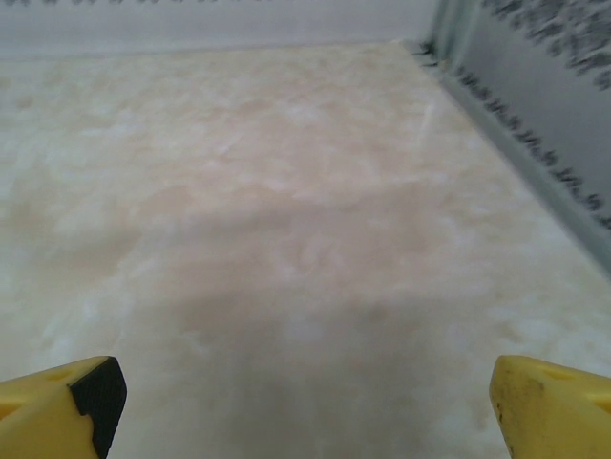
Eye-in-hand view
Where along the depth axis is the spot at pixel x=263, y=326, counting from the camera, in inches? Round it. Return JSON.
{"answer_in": 7}
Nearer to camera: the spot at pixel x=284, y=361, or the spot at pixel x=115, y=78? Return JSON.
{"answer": "spot at pixel x=284, y=361"}
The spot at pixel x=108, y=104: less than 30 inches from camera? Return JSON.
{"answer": true}
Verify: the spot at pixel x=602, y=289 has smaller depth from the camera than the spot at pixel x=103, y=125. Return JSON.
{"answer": true}
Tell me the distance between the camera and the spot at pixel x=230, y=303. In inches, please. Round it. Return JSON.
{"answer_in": 8}
